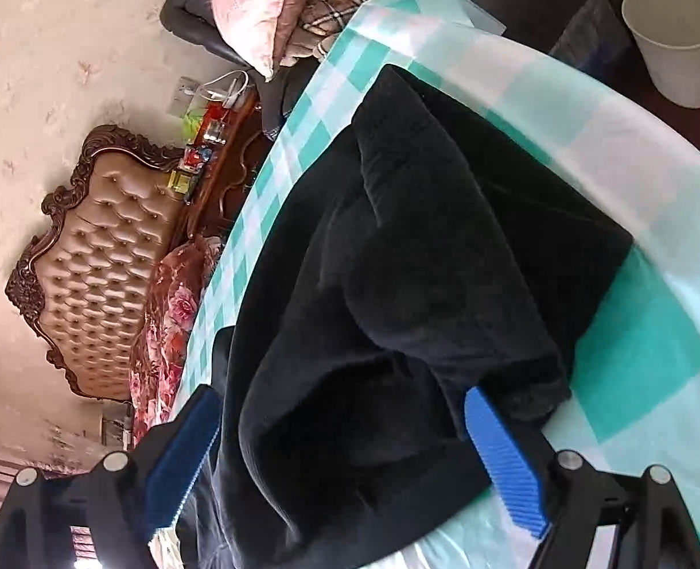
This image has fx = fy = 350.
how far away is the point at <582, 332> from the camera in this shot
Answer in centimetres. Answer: I'd say 11.4 centimetres.
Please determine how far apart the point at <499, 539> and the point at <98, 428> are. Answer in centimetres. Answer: ~339.4 centimetres
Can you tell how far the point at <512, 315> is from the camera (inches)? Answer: That's 3.9 inches.
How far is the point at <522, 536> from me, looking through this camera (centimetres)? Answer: Roughly 11.3 centimetres from the viewpoint.
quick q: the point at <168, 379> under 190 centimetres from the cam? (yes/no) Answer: Yes.
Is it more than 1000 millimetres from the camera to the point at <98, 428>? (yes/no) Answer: Yes.
